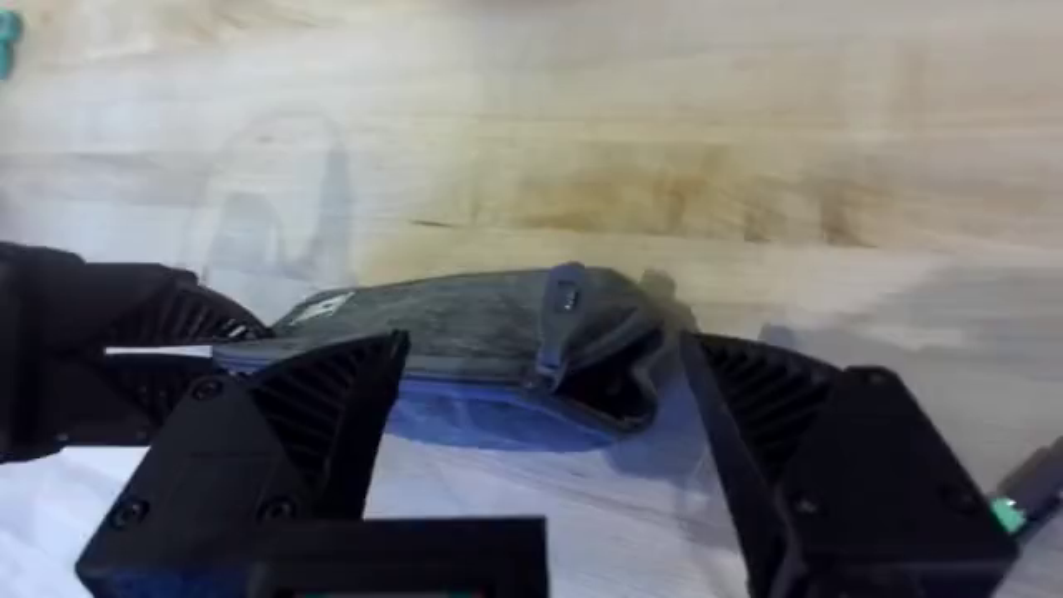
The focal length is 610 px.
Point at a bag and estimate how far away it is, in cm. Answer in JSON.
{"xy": [540, 341], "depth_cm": 23.7}
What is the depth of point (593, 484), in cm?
30.2
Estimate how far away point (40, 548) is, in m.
0.55
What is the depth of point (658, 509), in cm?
28.5
